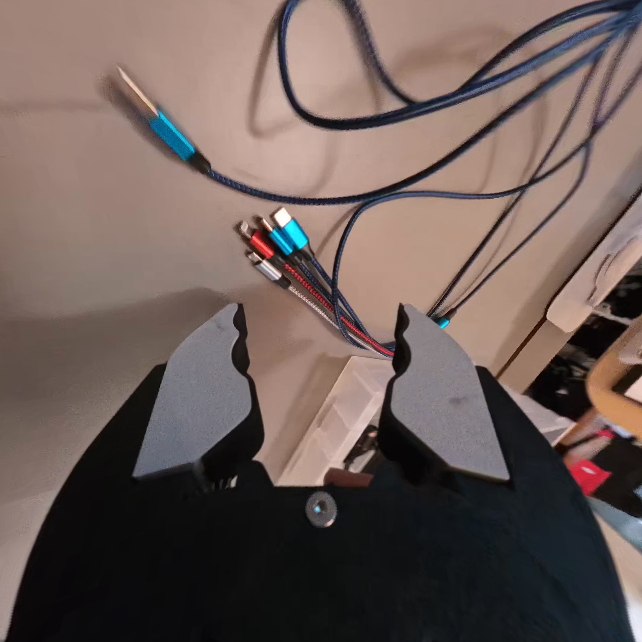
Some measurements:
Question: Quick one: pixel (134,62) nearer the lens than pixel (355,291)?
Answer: yep

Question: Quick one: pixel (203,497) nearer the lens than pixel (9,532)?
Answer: yep

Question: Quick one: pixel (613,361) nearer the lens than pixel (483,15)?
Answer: nope

